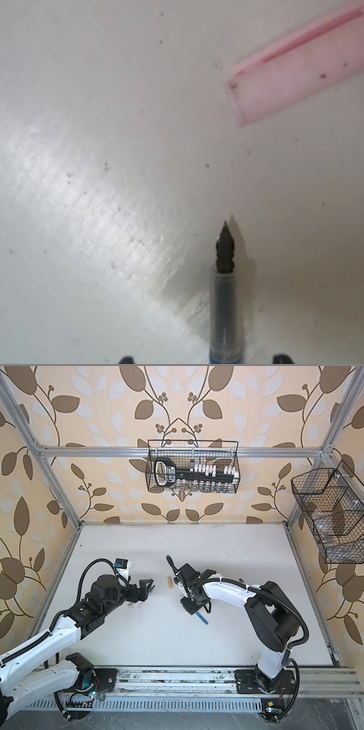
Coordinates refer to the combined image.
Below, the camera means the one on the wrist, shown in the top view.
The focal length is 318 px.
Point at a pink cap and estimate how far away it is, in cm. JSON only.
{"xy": [334, 53], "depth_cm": 8.5}
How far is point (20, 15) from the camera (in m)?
0.096
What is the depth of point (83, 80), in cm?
9.9
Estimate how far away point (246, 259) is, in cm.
11.2
